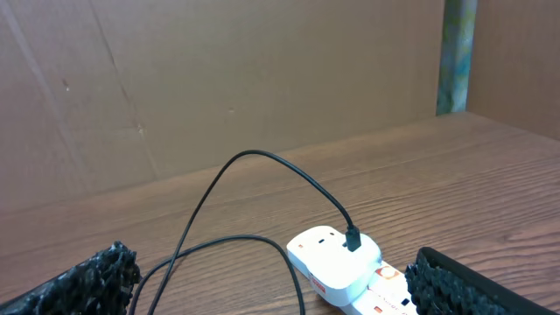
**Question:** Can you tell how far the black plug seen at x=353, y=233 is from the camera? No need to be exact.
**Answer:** 10 inches

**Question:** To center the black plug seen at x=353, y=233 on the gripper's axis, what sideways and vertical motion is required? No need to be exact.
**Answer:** 3 inches to the right and 4 inches down

